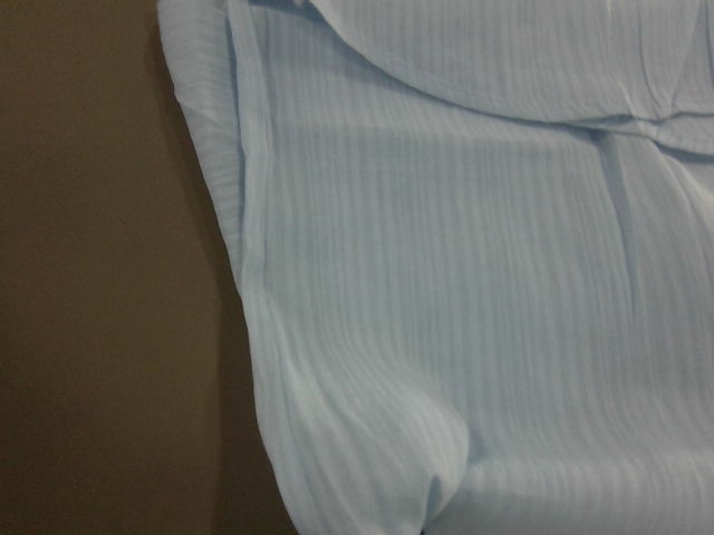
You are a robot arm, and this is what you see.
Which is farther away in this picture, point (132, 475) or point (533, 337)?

Of point (132, 475) and point (533, 337), the more remote from the camera is point (533, 337).

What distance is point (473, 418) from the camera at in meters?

Point (473, 418) sits 0.204 meters from the camera.

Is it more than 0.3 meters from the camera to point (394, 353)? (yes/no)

No

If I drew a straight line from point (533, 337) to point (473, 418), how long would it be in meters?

Going straight from point (533, 337) to point (473, 418) covers 0.044 meters.

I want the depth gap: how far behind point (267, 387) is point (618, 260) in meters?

Measured from the camera, point (618, 260) sits behind point (267, 387) by 0.040 meters.

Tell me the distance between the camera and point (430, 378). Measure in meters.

The picture puts point (430, 378) at a depth of 0.208 meters.

